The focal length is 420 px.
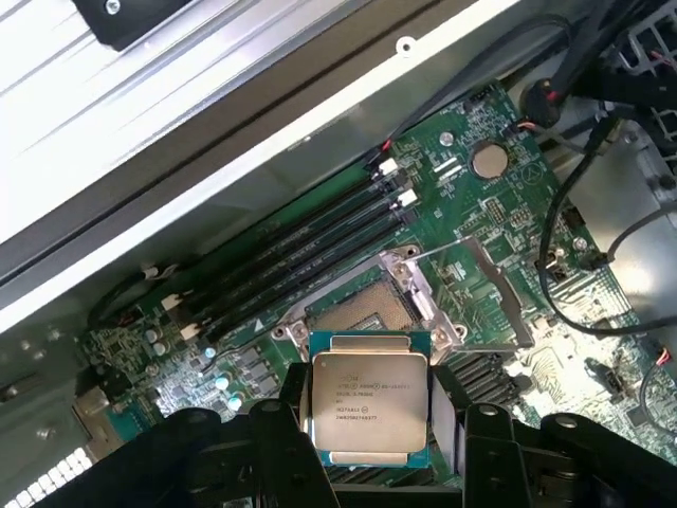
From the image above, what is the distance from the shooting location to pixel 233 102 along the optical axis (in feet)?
0.325

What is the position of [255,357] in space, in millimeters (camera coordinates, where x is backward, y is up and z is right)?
(-256, -60, -51)

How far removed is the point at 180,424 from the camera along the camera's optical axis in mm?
96

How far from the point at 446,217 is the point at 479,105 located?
7.0cm

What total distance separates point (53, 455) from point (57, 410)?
0.082ft

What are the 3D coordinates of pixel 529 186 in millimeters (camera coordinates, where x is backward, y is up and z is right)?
(-249, 43, 115)

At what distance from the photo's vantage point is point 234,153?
0.102 m

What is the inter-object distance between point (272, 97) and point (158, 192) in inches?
1.43

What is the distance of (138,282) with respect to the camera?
222 mm

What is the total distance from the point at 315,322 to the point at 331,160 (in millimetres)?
97

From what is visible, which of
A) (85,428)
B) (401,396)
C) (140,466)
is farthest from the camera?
(85,428)

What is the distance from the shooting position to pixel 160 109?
0.276 m

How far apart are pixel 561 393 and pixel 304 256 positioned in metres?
0.180

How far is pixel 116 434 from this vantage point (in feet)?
0.836

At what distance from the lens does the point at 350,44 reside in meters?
0.098

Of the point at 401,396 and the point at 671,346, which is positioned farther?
the point at 671,346

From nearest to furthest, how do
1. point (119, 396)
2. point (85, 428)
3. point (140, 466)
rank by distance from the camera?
point (140, 466), point (85, 428), point (119, 396)

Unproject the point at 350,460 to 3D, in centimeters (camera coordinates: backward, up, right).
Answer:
(-13.5, -6.6, 0.4)

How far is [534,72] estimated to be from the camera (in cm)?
26.1

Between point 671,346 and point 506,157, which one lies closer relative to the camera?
point 506,157

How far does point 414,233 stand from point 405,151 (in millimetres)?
49

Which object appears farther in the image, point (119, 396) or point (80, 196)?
point (119, 396)

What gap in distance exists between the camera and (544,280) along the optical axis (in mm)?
233
